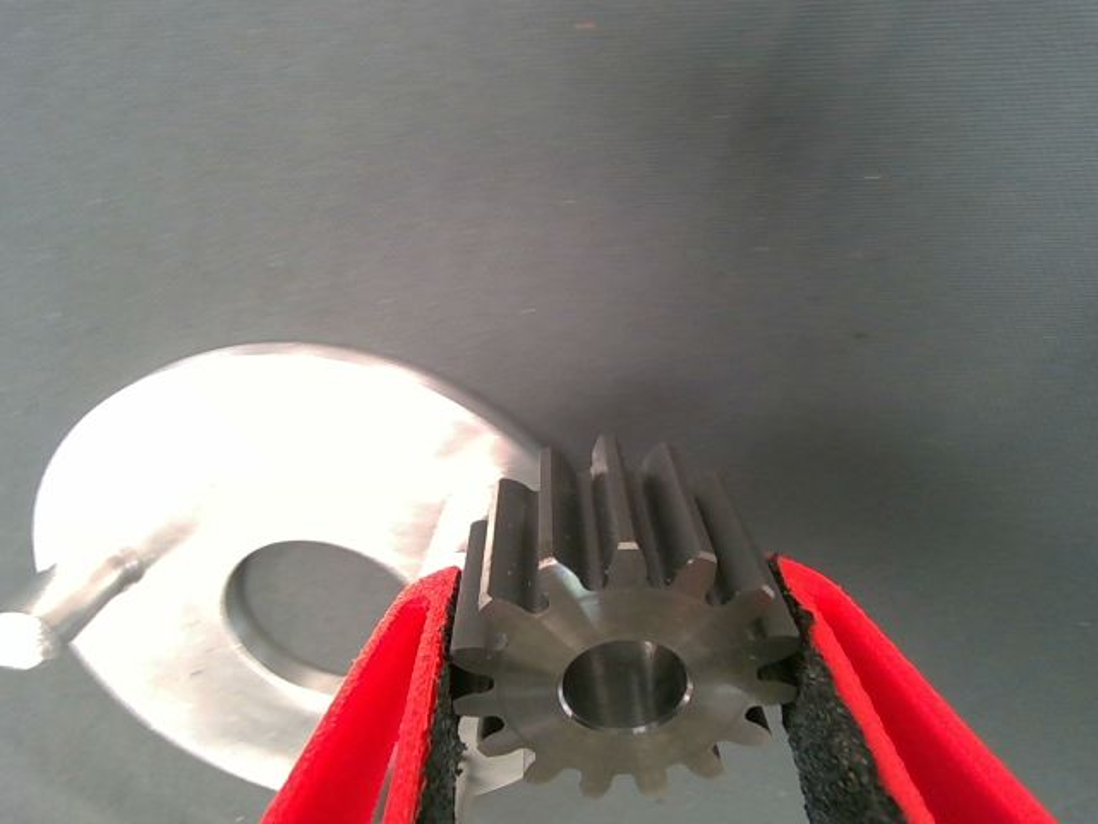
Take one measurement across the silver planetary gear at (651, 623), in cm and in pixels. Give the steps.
Physical size: about 4.1 cm
Endpoints: (458, 596), (797, 644)
Size in pixels = sqrt((797 - 458)^2 + (644 - 596)^2) = 342 px
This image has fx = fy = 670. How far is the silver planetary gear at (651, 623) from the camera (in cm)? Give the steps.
Depth = focal length * physical size / size in pixels = 670 * 4.1 / 342 = 8.0 cm
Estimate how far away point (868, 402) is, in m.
0.13
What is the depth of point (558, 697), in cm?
8.0
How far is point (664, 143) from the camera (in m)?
0.11
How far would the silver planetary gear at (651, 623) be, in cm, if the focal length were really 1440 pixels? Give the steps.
Depth = focal length * physical size / size in pixels = 1440 * 4.1 / 342 = 17.3 cm
